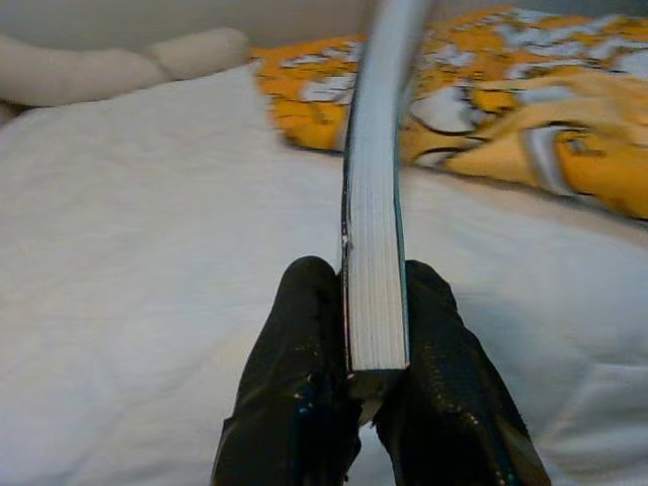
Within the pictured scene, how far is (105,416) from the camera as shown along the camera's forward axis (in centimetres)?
32.9

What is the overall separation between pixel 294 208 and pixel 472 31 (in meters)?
0.846

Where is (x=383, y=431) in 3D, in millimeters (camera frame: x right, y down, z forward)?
(11, 33, 69)

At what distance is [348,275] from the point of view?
0.069 meters

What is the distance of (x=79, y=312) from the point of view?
41.6 cm

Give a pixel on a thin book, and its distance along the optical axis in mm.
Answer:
(375, 223), 74 mm

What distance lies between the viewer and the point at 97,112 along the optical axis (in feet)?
3.256

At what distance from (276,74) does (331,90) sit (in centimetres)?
23.7

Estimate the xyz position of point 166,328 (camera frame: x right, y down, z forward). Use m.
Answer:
(-0.143, 0.083, 0.380)

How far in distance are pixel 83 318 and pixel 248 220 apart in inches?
8.00

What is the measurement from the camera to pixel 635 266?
1.163 feet

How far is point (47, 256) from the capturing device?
1.674 ft

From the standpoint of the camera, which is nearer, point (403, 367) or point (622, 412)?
point (403, 367)

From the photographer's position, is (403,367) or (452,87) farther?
(452,87)

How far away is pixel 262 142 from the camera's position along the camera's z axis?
0.693m

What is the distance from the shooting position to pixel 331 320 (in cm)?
6.9

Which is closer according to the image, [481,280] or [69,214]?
[481,280]

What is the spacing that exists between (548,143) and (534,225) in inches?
3.58
